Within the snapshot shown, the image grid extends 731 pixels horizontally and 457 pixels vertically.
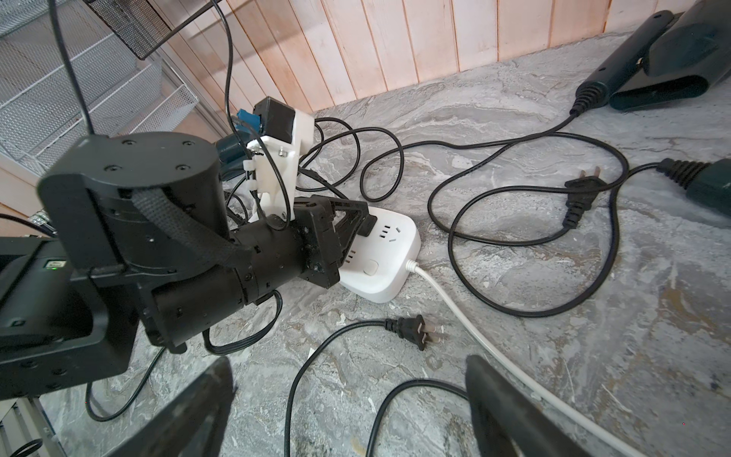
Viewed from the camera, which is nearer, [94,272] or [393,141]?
[94,272]

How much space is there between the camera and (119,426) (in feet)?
1.169

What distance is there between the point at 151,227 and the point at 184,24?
0.587 m

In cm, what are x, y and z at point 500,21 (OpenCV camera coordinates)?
(24.3, -30.8, 41.3)

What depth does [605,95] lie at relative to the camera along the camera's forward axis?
0.927 feet

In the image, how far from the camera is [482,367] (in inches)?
3.45

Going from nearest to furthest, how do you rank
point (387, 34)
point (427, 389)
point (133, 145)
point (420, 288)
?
point (133, 145)
point (427, 389)
point (420, 288)
point (387, 34)

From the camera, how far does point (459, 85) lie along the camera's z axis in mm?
442

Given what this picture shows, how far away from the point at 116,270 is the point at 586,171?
40.1cm

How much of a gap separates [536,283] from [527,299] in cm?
1.7

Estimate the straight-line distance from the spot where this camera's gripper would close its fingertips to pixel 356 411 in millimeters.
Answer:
182

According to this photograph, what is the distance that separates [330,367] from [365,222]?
0.150m

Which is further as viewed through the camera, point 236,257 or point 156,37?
point 156,37

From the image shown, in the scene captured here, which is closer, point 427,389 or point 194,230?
point 194,230

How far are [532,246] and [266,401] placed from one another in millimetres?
319

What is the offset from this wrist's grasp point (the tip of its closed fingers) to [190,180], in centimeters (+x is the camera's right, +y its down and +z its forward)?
(-7.8, -7.1, 2.8)

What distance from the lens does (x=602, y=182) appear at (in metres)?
0.246

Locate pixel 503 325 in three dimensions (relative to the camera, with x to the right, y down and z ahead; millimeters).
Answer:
(135, 83, 225)

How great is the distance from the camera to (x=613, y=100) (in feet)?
0.915

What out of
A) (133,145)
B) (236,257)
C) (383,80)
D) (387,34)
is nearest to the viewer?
(133,145)

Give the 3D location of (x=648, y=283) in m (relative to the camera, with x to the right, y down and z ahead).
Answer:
(0.232, 0.042, 0.199)

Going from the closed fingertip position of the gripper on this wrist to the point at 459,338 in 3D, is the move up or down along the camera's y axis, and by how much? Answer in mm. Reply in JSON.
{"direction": "down", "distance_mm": 47}

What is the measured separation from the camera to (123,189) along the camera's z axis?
11.7 cm

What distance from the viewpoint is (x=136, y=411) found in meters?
0.357

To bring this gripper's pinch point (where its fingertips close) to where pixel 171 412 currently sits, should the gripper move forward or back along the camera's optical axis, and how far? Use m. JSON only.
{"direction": "back", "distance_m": 0.031}

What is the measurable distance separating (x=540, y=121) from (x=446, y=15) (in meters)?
0.245

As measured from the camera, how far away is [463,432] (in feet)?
0.652
